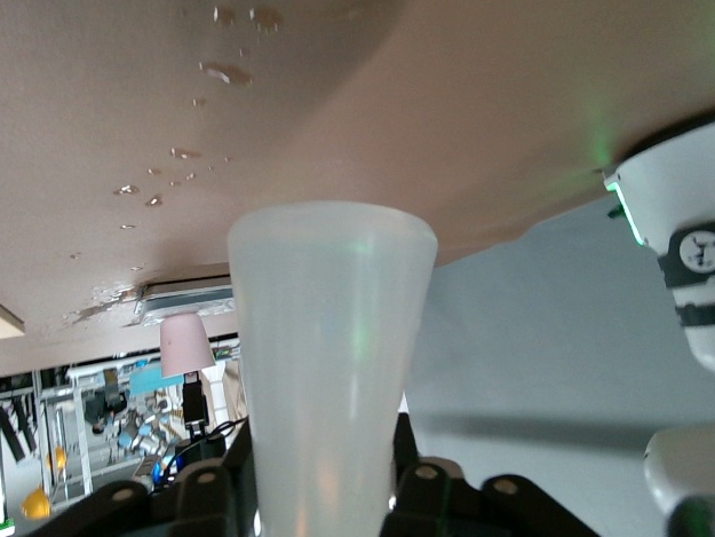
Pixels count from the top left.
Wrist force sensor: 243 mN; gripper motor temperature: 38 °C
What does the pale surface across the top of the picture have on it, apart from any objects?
It has scattered drops of clear liquid on it.

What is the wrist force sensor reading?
The wrist force sensor reads 243 mN.

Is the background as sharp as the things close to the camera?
No, the cluttered background at the lower left looks less clear than the nearer things.

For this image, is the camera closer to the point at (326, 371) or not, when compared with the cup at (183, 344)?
yep

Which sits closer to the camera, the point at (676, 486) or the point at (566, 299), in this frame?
the point at (676, 486)

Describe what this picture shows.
A frosted, translucent cup is held between black gripper fingers near a pale surface with drops of liquid on it, with a pink cup-like object, white robot arm parts and a cluttered room also in view.

